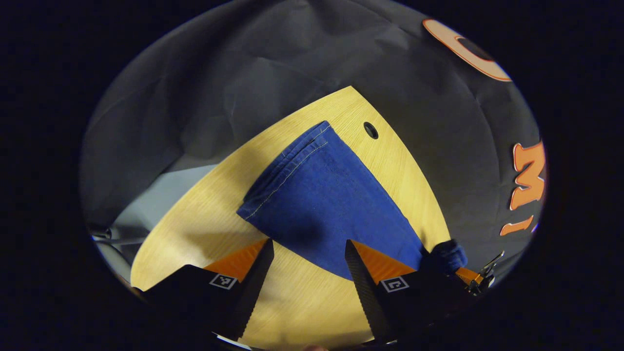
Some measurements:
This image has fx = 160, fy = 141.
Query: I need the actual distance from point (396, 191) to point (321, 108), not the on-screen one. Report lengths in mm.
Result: About 277 mm
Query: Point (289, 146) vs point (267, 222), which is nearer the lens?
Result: Point (267, 222)
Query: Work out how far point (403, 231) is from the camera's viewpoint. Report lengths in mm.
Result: About 305 mm
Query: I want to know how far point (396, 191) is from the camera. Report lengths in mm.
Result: About 342 mm
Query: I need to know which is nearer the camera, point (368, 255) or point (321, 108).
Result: Point (368, 255)
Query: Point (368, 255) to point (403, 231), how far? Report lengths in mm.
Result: About 271 mm
